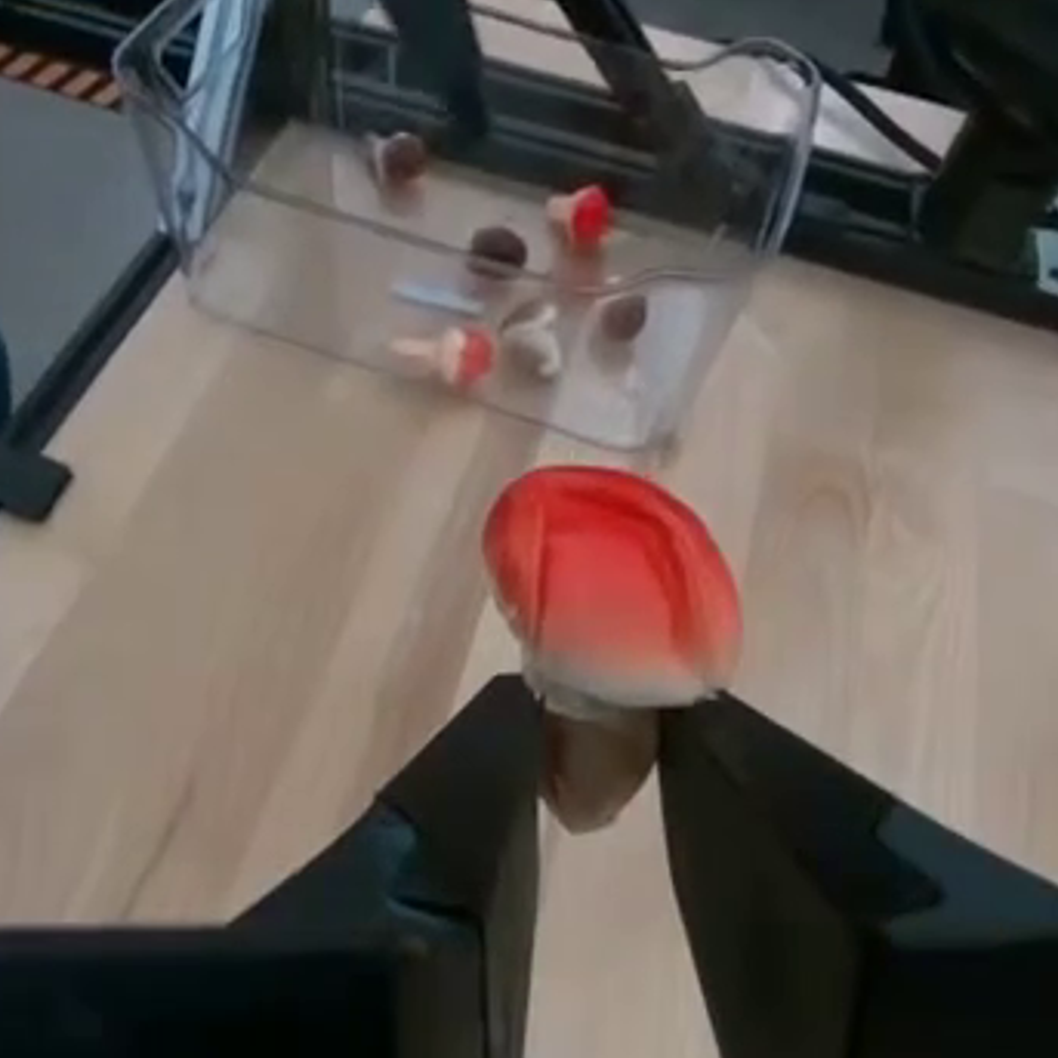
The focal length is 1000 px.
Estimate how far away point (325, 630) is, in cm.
36.1
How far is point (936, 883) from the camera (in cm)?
6.3
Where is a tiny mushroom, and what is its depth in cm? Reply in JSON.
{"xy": [603, 556], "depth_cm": 9.2}
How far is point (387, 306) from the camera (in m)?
0.42
